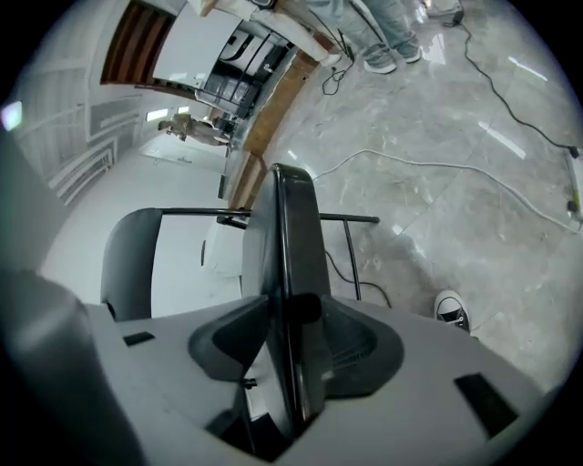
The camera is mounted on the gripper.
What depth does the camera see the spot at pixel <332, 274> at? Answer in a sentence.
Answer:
The camera sees the spot at pixel <332, 274> at a depth of 620 millimetres.
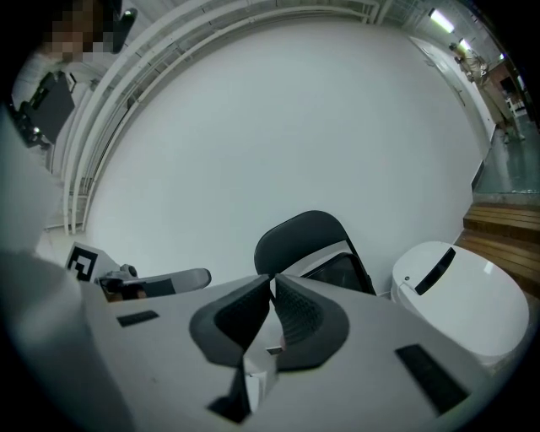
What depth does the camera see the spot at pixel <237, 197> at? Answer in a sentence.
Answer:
The camera sees the spot at pixel <237, 197> at a depth of 653 millimetres.
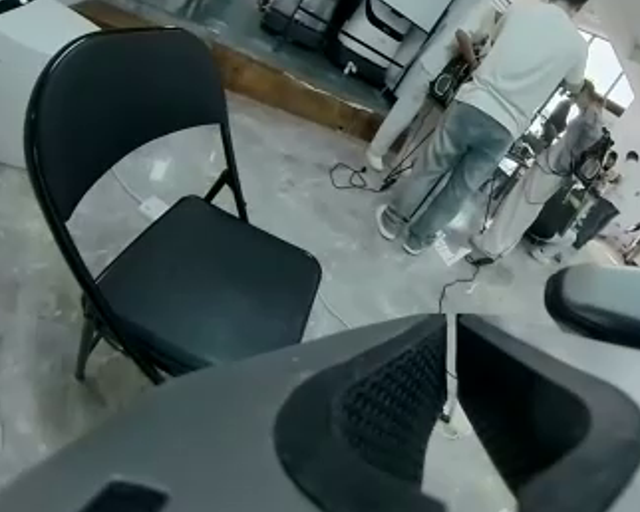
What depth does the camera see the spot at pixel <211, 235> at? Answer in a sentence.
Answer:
The camera sees the spot at pixel <211, 235> at a depth of 759 millimetres.
